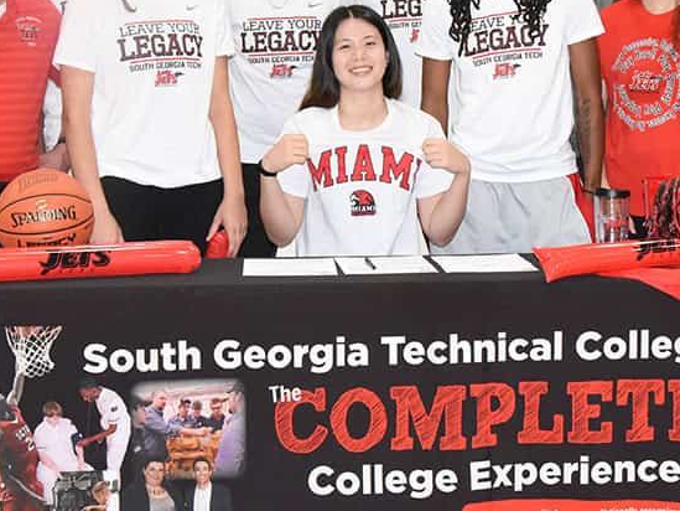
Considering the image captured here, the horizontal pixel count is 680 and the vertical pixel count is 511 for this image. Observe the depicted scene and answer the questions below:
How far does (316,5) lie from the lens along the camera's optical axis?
4.67m

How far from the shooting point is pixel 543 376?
320 cm

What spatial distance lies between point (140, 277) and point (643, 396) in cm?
113

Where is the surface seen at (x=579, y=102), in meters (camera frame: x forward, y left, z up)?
(4.08, -0.67, 0.43)

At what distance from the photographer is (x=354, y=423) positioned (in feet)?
10.4

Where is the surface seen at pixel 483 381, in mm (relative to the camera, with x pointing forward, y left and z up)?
(3191, -315, -275)

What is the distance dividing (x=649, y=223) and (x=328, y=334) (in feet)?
3.04

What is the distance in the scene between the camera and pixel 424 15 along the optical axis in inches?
164

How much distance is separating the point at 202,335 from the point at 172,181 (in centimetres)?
84

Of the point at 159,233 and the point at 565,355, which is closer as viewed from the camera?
the point at 565,355

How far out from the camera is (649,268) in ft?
10.5

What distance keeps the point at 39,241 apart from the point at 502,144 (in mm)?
1342

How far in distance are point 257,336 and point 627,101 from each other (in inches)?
54.1

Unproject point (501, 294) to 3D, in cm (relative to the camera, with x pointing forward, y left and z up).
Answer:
(317, -35, -8)

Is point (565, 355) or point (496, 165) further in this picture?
point (496, 165)

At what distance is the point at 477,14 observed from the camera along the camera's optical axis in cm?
405

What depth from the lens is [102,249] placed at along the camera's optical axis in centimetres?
319

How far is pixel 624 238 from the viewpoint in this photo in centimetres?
355

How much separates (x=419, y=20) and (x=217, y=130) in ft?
4.12

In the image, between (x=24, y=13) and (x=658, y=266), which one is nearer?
(x=658, y=266)

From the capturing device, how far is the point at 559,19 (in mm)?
4006
